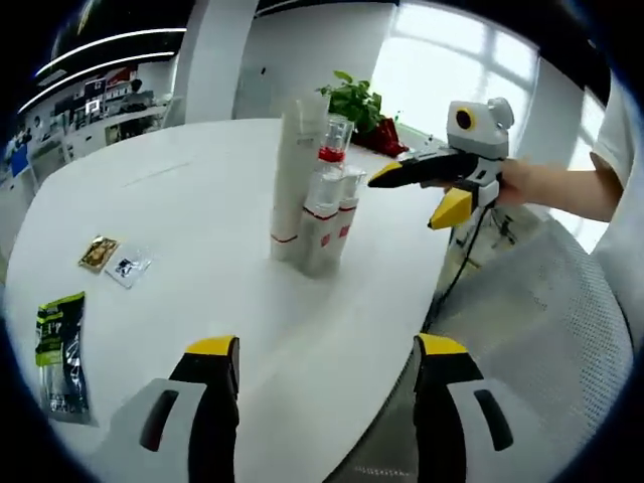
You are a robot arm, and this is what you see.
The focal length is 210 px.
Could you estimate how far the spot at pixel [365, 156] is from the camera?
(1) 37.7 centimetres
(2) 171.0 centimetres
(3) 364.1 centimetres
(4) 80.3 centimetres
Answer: (4)
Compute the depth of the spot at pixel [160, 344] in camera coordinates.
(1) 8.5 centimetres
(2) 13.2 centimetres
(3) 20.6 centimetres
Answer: (2)
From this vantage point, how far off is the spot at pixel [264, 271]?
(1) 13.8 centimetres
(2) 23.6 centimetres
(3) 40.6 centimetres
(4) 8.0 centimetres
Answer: (2)
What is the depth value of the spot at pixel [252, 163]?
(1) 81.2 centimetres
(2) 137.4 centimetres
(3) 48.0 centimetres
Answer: (3)
